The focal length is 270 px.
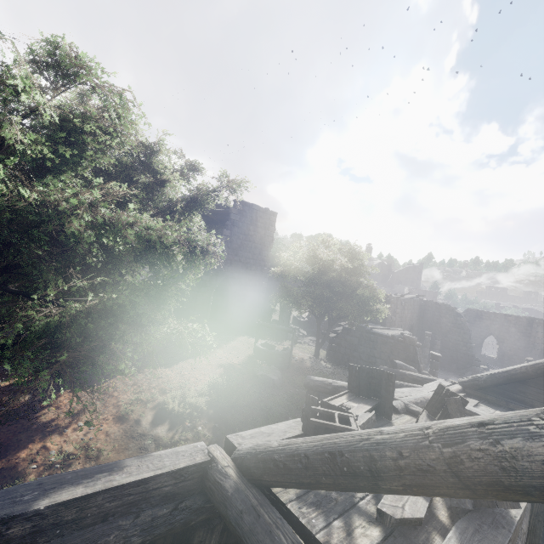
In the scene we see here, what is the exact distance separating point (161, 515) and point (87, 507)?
2.68ft

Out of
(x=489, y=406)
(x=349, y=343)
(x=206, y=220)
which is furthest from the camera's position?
(x=206, y=220)

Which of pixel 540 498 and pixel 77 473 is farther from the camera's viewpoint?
pixel 77 473

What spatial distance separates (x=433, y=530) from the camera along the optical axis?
3.03 m

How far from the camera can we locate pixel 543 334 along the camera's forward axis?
3117 cm

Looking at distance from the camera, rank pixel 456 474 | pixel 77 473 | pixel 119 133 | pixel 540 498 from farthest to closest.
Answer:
pixel 119 133
pixel 77 473
pixel 456 474
pixel 540 498

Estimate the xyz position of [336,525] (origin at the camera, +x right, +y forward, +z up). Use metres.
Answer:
(0.68, 2.87, -2.68)

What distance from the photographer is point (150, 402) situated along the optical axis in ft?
26.2

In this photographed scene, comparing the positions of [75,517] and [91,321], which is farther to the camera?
[91,321]

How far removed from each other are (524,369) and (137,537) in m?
10.4

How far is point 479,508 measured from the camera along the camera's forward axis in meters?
3.35

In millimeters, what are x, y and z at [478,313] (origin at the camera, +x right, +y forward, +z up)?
(27234, 35938, -5447)

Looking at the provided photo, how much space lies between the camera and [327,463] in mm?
2328

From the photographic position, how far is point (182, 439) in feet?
23.9

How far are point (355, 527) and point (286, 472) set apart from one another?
110 centimetres

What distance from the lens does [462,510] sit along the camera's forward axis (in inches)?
135

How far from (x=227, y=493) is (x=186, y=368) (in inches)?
321

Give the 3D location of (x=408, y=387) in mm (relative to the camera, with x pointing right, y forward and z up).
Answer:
(4205, 8383, -3550)

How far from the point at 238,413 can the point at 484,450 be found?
28.2 feet

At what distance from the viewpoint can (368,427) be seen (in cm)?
446

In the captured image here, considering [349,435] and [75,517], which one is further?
[75,517]

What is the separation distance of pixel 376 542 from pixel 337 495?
0.60 m

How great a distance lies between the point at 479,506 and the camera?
3170 millimetres
